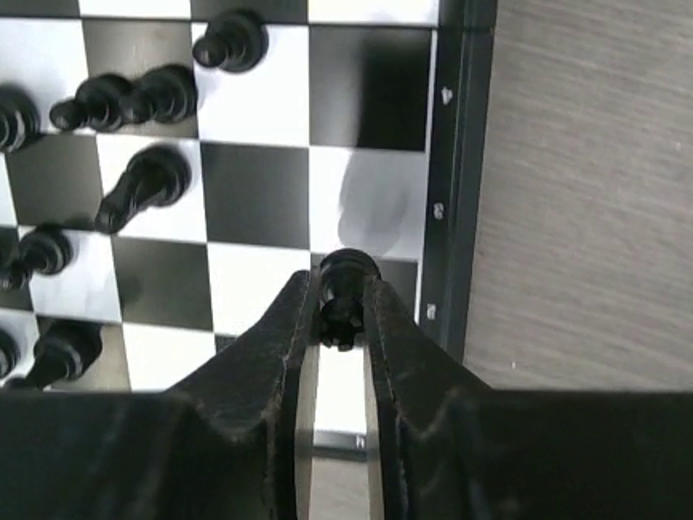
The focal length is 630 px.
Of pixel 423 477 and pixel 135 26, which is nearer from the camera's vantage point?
pixel 423 477

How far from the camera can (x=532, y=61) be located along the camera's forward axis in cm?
16.6

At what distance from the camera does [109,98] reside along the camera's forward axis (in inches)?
6.52

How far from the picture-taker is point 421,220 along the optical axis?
6.83 inches

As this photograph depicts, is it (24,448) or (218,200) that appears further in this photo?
(218,200)

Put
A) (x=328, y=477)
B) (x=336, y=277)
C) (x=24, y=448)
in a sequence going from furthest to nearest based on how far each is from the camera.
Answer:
(x=328, y=477) > (x=336, y=277) > (x=24, y=448)

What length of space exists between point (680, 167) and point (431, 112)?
7.3 cm

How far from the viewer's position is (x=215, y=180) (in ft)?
0.586

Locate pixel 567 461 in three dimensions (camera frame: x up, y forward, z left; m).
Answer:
(-0.010, 0.033, -0.011)

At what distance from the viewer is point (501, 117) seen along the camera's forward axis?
173 mm

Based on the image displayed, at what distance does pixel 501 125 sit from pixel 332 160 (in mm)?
49

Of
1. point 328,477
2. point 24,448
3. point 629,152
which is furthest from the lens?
point 328,477

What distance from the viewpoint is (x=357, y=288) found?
0.148 meters

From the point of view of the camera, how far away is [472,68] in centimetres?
15.4

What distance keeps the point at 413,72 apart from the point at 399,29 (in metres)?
0.011

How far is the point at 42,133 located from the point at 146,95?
4.8 cm

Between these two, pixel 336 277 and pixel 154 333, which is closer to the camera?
pixel 336 277

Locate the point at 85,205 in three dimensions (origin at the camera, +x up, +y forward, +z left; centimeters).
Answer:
(1.7, 18.9, 7.9)

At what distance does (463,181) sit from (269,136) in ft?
0.177

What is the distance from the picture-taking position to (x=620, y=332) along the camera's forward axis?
0.641 feet

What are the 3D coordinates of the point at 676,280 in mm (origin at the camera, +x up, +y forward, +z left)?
(-6, 185, -98)

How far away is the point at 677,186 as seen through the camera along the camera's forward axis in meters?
0.173

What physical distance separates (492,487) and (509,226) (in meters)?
0.159
